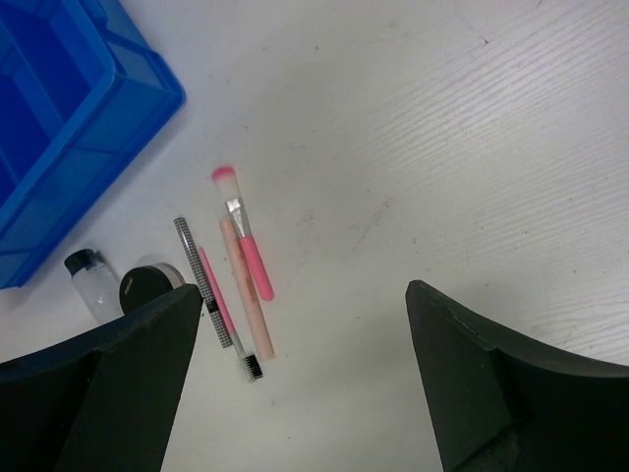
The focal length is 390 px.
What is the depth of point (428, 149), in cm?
28.2
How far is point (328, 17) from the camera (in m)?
0.30
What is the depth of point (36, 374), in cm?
6.6
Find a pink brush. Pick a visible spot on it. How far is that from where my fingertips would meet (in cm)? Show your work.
Where the fingertips would meet: at (302, 289), depth ≈ 14.9 cm
Pink brush: at (223, 176), depth ≈ 34.4 cm
Ahead = object depth - fingertip depth = 34.4 - 14.9 = 19.5 cm
Right of the fingertips ≈ -7.7 cm
Down from the fingertips ≈ -7.4 cm
Total distance = √(ahead² + right² + down²) = √(19.5² + (-7.7)² + (-7.4)²) = 22.2 cm
